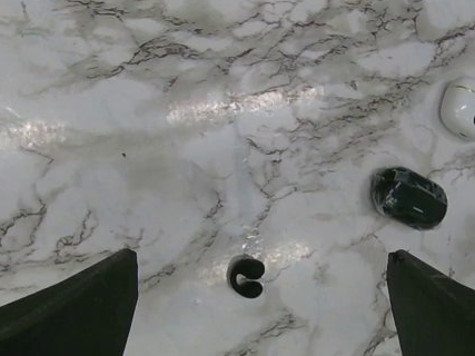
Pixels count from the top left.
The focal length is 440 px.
[request] The small black earbud @ x=245, y=266: still ahead of the fingertips after they advance 10 centimeters in the direction they face?
[reply] Nope
[request] sideways move needed to align with the small black earbud @ x=245, y=266 (centimetres)? Answer in a sentence.
[reply] Laterally, the small black earbud @ x=245, y=266 lies away from the gripper tips by 1.8 centimeters to the left.
